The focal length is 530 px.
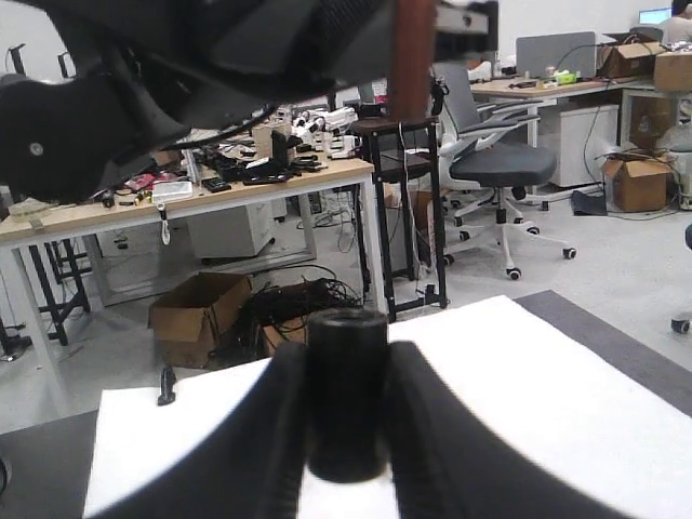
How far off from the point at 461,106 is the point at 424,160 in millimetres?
467

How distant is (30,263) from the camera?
2482 mm

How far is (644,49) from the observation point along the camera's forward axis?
338.1 cm

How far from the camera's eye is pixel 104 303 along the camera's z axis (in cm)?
280.0

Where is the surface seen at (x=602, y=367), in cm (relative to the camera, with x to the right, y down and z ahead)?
(30.5, 15.8, 63.6)

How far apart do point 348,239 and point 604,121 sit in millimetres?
1837

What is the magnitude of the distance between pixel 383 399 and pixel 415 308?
2263mm

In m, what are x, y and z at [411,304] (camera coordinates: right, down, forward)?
(0.284, 0.309, 2.325)

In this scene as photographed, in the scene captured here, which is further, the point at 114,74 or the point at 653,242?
the point at 653,242

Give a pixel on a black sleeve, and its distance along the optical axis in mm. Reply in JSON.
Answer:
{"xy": [346, 373], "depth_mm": 107}

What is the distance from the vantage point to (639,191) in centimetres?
313.6

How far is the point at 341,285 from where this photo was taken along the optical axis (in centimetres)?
247.2

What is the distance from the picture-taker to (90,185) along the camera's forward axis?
26.3 centimetres

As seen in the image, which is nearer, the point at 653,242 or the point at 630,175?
the point at 653,242

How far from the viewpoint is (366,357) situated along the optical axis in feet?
0.353

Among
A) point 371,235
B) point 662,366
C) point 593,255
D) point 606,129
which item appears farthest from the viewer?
point 606,129

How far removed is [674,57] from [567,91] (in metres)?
0.580

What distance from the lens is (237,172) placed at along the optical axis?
6.057ft
